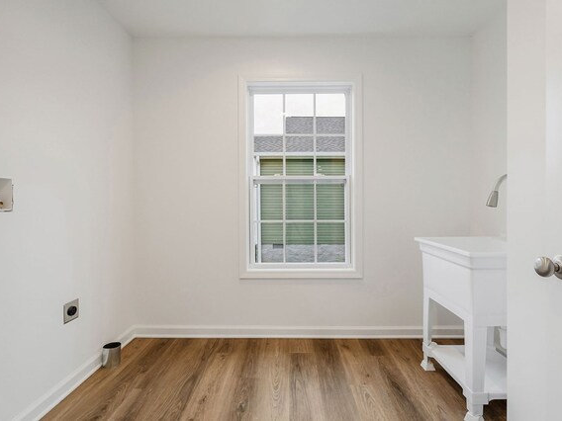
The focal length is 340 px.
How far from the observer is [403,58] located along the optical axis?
2845 millimetres

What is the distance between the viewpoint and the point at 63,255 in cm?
207

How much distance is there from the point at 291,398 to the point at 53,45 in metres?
2.42

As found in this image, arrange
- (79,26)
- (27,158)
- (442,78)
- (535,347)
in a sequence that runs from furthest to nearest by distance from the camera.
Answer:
(442,78), (79,26), (27,158), (535,347)

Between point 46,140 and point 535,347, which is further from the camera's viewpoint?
point 46,140

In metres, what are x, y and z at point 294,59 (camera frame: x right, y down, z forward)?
(0.11, -1.26, 2.87)

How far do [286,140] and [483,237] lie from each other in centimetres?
172

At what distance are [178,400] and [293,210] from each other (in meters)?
1.69

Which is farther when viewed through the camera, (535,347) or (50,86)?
(50,86)

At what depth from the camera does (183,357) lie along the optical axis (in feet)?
8.25

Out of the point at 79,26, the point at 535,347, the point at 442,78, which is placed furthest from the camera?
the point at 442,78

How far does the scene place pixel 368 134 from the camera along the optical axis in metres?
2.86

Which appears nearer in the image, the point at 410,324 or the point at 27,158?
the point at 27,158

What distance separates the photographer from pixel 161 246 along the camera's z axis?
2.92 m

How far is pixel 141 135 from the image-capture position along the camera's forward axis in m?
2.90

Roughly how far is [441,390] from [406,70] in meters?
2.39

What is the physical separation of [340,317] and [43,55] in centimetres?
269

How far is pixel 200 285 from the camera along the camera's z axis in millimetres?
2911

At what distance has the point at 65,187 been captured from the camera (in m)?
2.09

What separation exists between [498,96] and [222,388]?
277cm

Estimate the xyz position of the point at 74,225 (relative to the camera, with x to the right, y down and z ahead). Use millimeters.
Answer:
(-1288, 96, 2168)

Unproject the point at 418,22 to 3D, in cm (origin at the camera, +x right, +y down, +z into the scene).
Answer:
(106, -146, 263)

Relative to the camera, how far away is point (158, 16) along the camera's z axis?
8.50ft
